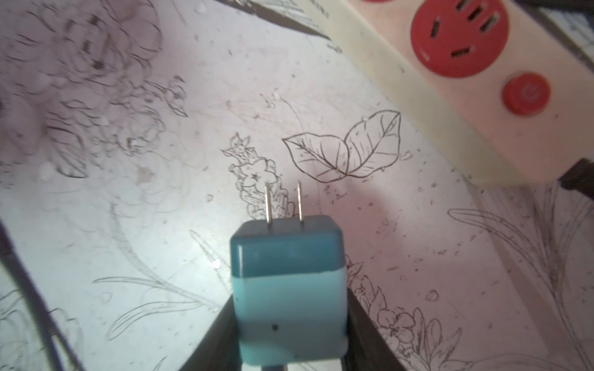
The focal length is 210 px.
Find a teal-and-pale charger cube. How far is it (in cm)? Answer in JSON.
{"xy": [289, 289], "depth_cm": 7.1}
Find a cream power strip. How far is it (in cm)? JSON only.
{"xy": [466, 80], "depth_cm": 8.6}
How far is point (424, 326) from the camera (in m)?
0.111
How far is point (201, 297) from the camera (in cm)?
12.4
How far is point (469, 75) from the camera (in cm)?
8.5
